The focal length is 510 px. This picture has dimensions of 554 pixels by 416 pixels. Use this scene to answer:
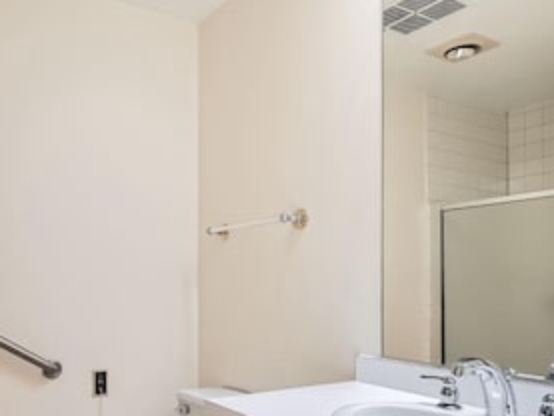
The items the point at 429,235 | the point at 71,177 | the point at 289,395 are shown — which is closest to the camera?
the point at 289,395

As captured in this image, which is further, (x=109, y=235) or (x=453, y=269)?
(x=109, y=235)

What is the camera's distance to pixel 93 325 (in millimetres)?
1893

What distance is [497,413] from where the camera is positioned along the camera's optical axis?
3.90 ft

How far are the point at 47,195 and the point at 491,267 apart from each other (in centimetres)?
149

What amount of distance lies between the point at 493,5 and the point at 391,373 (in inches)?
40.0

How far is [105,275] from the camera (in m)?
1.96

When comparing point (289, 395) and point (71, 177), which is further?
point (71, 177)

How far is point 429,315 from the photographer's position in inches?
61.1

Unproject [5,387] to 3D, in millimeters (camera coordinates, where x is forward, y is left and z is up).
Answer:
(1643, 992, -651)

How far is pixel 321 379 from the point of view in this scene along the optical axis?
1.69 meters

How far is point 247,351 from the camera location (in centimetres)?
197

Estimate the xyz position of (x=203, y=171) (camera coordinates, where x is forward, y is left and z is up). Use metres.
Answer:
(2.29, 0.35, 0.15)

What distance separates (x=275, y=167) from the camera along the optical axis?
1953mm

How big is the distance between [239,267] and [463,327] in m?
0.88

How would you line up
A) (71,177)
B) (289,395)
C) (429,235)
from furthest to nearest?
1. (71,177)
2. (429,235)
3. (289,395)

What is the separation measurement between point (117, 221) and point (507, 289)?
137cm

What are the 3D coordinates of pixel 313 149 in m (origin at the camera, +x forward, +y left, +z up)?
(1.83, -0.10, 0.18)

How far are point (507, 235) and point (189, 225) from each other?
1255mm

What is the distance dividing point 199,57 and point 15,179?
1.03 meters

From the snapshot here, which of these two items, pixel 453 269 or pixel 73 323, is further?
pixel 73 323

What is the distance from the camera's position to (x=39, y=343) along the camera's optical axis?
1.74m

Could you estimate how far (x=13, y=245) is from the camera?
1.74m
